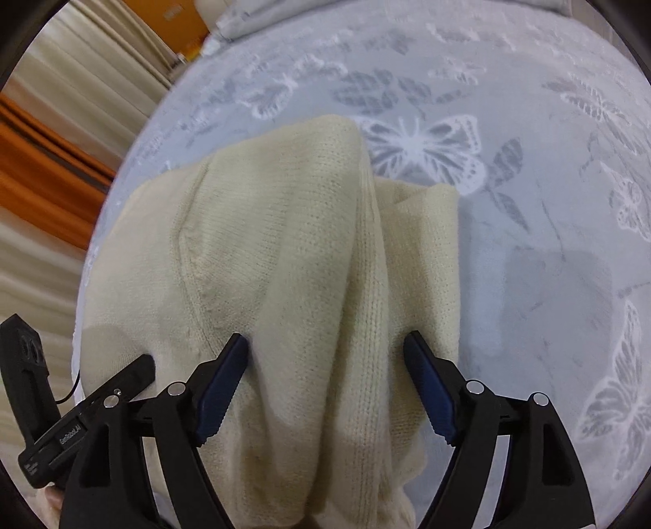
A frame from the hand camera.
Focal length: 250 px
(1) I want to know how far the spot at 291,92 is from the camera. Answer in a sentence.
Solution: The estimated depth of the spot at 291,92 from the camera is 24.9 cm.
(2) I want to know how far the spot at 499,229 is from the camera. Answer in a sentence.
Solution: The estimated depth of the spot at 499,229 from the camera is 12.1 cm.
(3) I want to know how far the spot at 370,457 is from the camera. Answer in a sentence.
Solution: The estimated depth of the spot at 370,457 from the camera is 7.2 cm.
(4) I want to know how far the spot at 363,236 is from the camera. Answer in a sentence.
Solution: The estimated depth of the spot at 363,236 from the camera is 9.5 cm.
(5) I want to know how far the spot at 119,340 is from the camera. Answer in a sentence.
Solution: The estimated depth of the spot at 119,340 from the camera is 12.6 cm.
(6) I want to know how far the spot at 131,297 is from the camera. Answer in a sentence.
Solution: The estimated depth of the spot at 131,297 from the camera is 12.8 cm.
